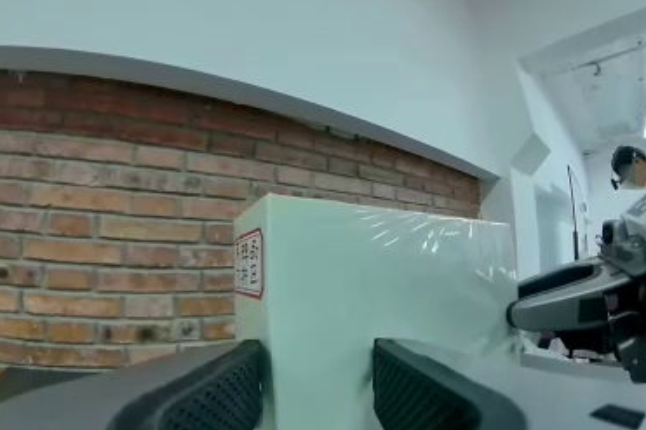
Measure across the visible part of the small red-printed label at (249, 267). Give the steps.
Real size: about 3.0 cm
Edges: (249, 230), (249, 296)
Apparent size = 296 - 230 = 66 px
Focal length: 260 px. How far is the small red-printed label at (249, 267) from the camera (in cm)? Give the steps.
Distance from the camera = focal length * real size / apparent size = 260 * 3.0 / 66 = 11.8 cm
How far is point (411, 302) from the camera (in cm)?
12.9
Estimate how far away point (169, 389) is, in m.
0.061
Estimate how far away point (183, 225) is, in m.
0.586
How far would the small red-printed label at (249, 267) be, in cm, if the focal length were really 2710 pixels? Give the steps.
Distance from the camera = focal length * real size / apparent size = 2710 * 3.0 / 66 = 123.2 cm
